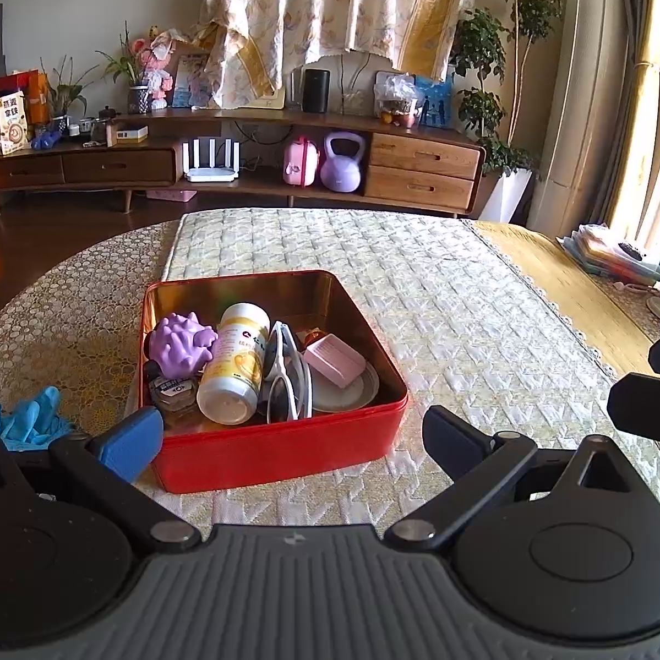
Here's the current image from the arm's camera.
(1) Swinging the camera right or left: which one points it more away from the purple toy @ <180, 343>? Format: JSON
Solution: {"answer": "right"}
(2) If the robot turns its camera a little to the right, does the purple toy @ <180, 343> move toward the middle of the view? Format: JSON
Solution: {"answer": "no"}
